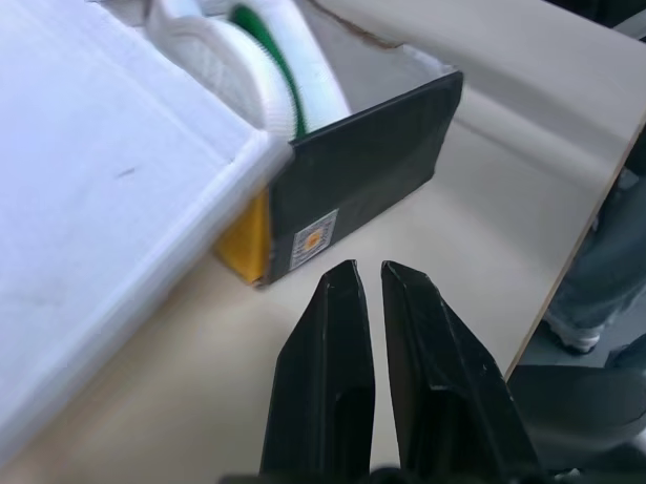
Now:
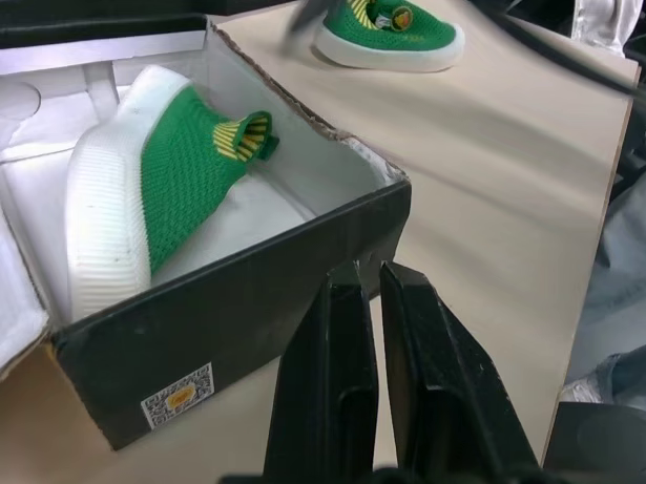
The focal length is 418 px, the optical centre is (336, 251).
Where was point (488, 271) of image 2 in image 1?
[486, 210]
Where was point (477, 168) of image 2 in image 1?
[490, 126]
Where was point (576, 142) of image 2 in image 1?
[596, 116]
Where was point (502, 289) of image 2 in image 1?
[497, 227]
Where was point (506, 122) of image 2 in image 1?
[527, 91]
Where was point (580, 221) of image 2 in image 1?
[587, 182]
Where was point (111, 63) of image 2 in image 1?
out of view
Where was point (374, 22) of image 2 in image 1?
out of view
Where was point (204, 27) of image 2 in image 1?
out of view
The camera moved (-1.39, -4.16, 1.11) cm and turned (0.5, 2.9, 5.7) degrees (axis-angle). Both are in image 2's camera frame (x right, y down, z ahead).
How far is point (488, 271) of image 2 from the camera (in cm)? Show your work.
In image 1: (486, 210)
Lens distortion: small
Without the rotation = (486, 210) rotated by (-0.5, -2.9, -5.7) degrees = (458, 201)
Disparity in y = 201 - 271 = -70 px
Pixels from centre = 201 - 251 = -50 px
Depth = (focal length × move down - pixels from centre × move ahead) / disparity = (418 × (-4.16) - (-50) × 1.11) / (-70) = (-1738.88 - (-55.5)) / (-70) = -1683.38 / (-70) = 24.0 cm
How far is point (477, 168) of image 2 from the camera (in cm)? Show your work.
In image 1: (490, 126)
Lens distortion: small
Without the rotation = (490, 126) rotated by (-0.5, -2.9, -5.7) degrees = (453, 119)
Disparity in y = 119 - 168 = -49 px
Pixels from centre = 119 - 251 = -132 px
Depth = (focal length × move down - pixels from centre × move ahead) / disparity = (418 × (-4.16) - (-132) × 1.11) / (-49) = (-1738.88 - (-146.52)) / (-49) = -1592.36 / (-49) = 32.5 cm
